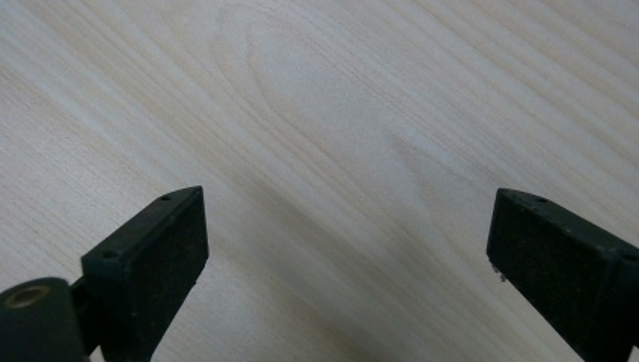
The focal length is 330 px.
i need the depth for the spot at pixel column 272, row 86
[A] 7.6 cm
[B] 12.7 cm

[B] 12.7 cm

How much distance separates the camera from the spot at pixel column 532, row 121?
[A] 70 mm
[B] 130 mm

[B] 130 mm

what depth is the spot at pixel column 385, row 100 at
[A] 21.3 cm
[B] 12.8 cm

[B] 12.8 cm

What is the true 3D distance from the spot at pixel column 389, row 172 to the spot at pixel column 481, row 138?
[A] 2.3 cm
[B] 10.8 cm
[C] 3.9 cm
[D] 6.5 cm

[C] 3.9 cm

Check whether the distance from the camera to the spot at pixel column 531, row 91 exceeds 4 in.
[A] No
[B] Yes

[B] Yes

